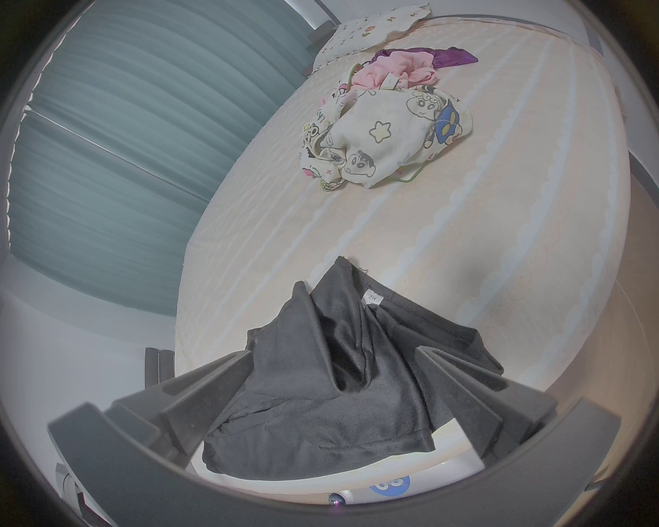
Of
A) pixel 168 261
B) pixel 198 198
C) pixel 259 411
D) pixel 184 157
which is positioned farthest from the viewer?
pixel 168 261

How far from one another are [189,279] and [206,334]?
48.6cm

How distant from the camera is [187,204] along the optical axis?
4.076 ft

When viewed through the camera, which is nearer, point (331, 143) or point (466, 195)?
point (466, 195)

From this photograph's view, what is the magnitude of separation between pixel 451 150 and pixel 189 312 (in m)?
0.875

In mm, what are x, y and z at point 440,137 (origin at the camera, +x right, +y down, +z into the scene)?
(120, -135, 147)

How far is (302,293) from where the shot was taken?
225 mm

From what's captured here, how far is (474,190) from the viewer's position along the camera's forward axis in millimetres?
142

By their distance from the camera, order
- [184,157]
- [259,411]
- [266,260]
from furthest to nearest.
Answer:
[184,157], [266,260], [259,411]

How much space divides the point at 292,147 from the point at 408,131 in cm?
39.6

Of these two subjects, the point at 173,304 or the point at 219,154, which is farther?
the point at 173,304

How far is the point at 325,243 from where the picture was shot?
0.797 feet

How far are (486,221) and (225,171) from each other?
5.433ft

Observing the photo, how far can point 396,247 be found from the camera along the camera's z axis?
180 mm

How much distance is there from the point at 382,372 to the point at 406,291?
7.6 cm

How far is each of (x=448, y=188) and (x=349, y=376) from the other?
208 mm

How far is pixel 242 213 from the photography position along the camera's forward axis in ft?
1.619

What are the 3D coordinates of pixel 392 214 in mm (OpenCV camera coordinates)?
(73, -57, 195)

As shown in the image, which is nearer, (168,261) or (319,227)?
(319,227)

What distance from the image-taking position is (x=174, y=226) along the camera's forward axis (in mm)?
1292

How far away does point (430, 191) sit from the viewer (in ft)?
0.568

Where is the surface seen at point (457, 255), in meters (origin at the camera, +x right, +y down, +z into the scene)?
(0.116, -0.007, 0.139)

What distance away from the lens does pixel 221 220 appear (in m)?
0.637
